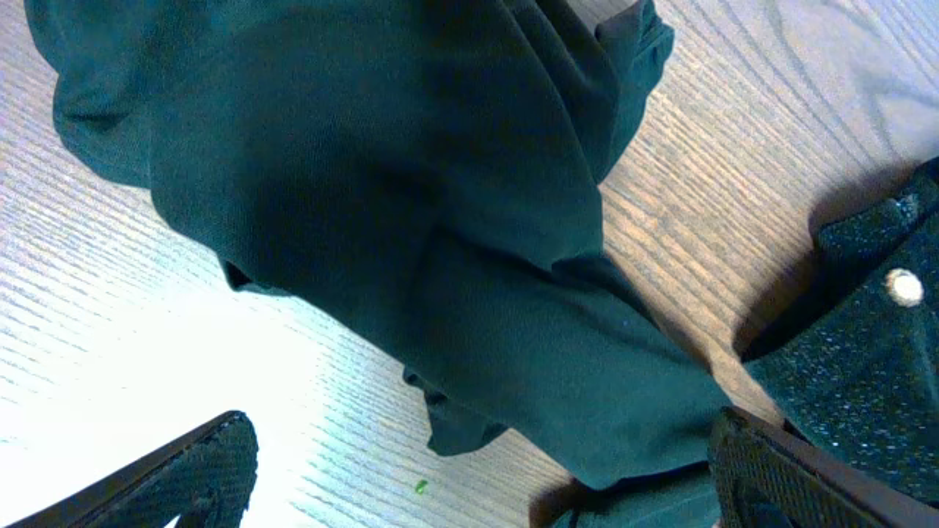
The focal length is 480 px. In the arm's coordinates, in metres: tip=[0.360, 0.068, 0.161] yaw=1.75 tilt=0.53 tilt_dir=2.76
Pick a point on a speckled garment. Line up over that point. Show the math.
Speckled garment: at (845, 371)
Spot straight below the gripper: (394, 343)
Gap right in the image: about 0.302 m
Gap up in the image: about -0.036 m
Image right, in the arm's axes = (cos(yaw), sin(yaw)) = (cos(1.75), sin(1.75)) = (-0.178, 0.984)
Image up, in the arm's axes = (-sin(yaw), cos(yaw)) = (-0.984, -0.178)
Move = gap right * image right + gap up * image up = 0.302 * (-0.178, 0.984) + (-0.036) * (-0.984, -0.178) = (-0.018, 0.304) m
Goal = tip + move = (0.360, 0.068) + (-0.018, 0.304) = (0.342, 0.372) m
Distance to move = sqrt((-0.018)^2 + 0.304^2) = 0.305 m
Lined up already (within 0.02 m)? 0.305 >= 0.02, so no
